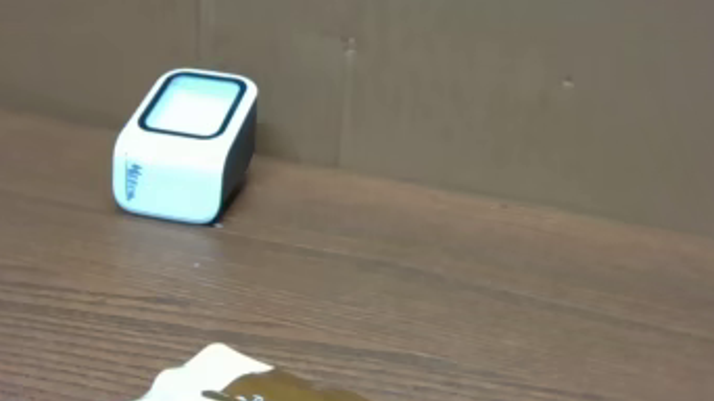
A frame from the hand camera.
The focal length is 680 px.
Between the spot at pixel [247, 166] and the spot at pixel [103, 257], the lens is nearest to the spot at pixel [103, 257].
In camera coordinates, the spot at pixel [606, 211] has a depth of 60.2 centimetres.
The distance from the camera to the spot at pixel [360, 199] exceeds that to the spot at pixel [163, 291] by 15.4 centimetres.
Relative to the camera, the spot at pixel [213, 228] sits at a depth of 52.5 centimetres.
